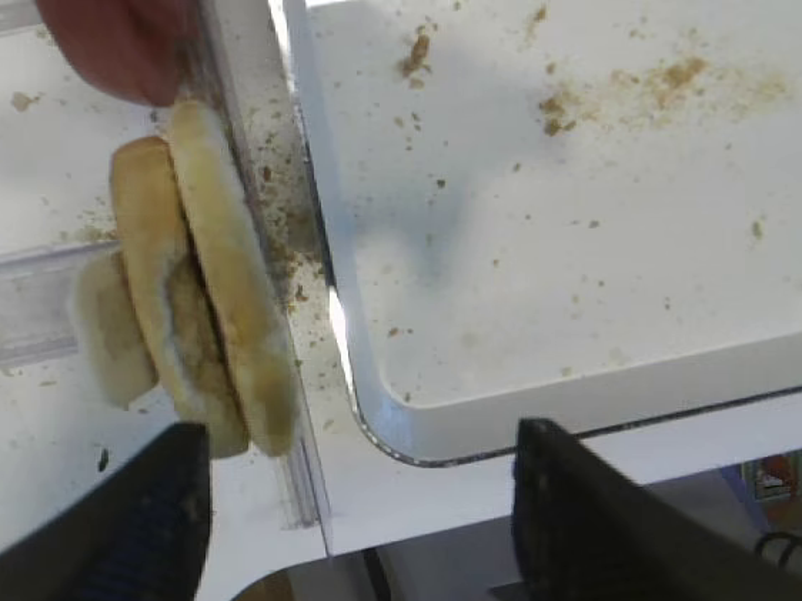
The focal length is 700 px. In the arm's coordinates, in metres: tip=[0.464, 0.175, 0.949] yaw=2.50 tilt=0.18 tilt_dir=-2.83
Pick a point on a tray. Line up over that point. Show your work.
Tray: pixel (567, 207)
Where the gripper would land: (319, 310)
Error right in the picture ≈ 0.085 m
Error up in the picture ≈ 0.035 m
Picture right, in the arm's axes = (cos(yaw), sin(yaw)) = (cos(2.50), sin(2.50)) = (-0.801, 0.598)
Picture up, in the arm's axes = (-sin(yaw), cos(yaw)) = (-0.598, -0.801)
Move = error right × picture right + error up × picture up = 0.085 × (-0.801, 0.598) + 0.035 × (-0.598, -0.801) = (-0.089, 0.023) m
New position = tip + move = (0.464, 0.175) + (-0.089, 0.023) = (0.375, 0.198) m
Length of the move = √((-0.089)² + 0.023²) = 0.092 m
Lined up before moving (within 0.02 m)? 0.092 ≥ 0.02, so no
